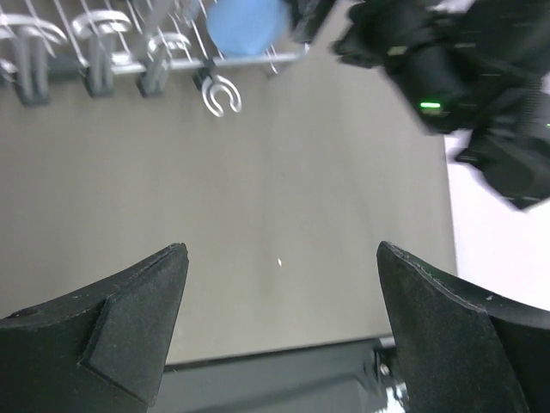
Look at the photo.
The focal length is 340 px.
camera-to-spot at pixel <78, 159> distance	0.345 meters
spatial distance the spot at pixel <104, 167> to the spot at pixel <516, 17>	0.374 meters
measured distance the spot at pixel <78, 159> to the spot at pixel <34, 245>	0.094 meters
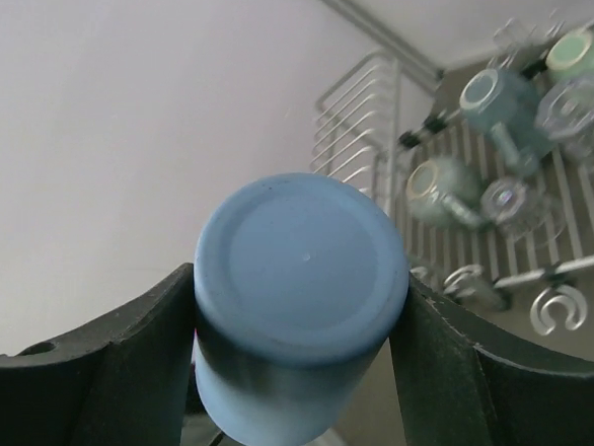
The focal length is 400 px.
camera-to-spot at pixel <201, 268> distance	0.108 meters
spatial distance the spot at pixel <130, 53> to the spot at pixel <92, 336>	0.646 meters
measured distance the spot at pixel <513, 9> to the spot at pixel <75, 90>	0.687 meters
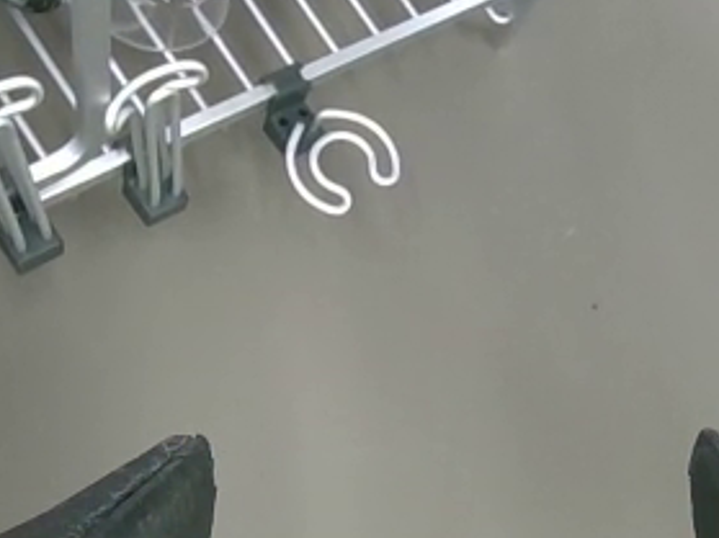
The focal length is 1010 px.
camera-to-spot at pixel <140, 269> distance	0.465 meters
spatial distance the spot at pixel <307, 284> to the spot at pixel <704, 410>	0.218 meters
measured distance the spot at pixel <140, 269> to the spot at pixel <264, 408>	0.084 meters
